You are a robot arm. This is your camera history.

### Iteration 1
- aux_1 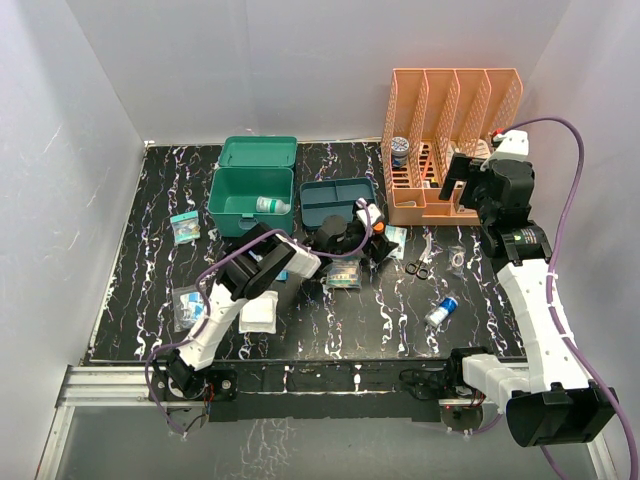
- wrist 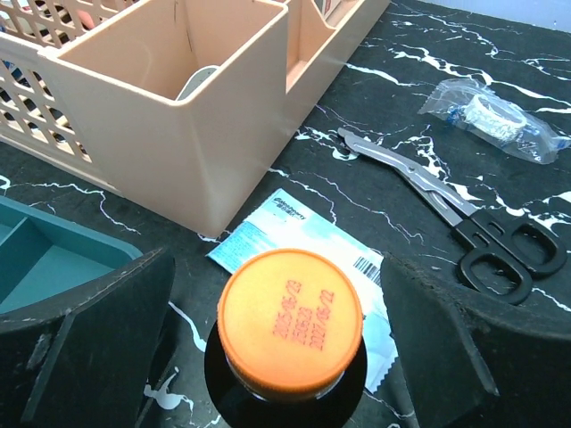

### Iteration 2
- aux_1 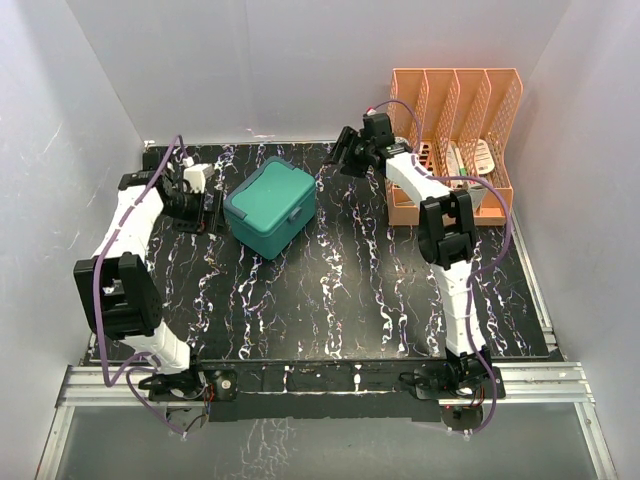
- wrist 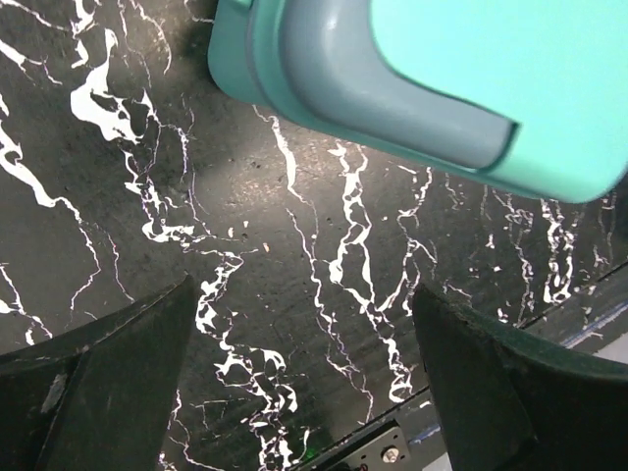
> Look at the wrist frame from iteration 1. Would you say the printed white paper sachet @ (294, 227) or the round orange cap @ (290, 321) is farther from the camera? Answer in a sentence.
Checking the printed white paper sachet @ (294, 227) against the round orange cap @ (290, 321), the farther from the camera turns out to be the printed white paper sachet.
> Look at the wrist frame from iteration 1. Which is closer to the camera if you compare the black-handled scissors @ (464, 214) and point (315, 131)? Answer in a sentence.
Comparing the black-handled scissors @ (464, 214) with point (315, 131), the nearer to the camera is the black-handled scissors @ (464, 214).
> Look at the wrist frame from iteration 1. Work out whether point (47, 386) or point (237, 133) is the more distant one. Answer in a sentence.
Of point (47, 386) and point (237, 133), the one farther from the camera is point (237, 133).
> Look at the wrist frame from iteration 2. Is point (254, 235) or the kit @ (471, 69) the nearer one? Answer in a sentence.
Checking point (254, 235) against the kit @ (471, 69), the one with less depth is the kit @ (471, 69).
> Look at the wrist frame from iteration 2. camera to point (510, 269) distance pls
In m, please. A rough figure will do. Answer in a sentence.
The depth of point (510, 269) is 0.38 m.
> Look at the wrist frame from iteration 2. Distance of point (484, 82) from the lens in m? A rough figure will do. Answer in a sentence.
From the lens, point (484, 82) is about 0.11 m away.
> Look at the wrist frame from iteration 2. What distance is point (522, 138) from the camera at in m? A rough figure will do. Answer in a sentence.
Measured from the camera, point (522, 138) is 0.12 m away.
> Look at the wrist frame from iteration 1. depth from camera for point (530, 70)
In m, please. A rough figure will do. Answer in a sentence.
The z-distance from the camera to point (530, 70) is 0.29 m.
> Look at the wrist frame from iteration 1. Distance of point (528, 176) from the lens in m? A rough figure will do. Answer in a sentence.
The depth at point (528, 176) is 0.22 m.
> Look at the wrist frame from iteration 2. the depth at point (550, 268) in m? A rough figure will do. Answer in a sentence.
From where the picture was taken, point (550, 268) is about 0.41 m away.
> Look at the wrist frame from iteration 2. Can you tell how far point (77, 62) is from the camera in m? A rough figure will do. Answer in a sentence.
Point (77, 62) has a depth from the camera of 0.20 m.
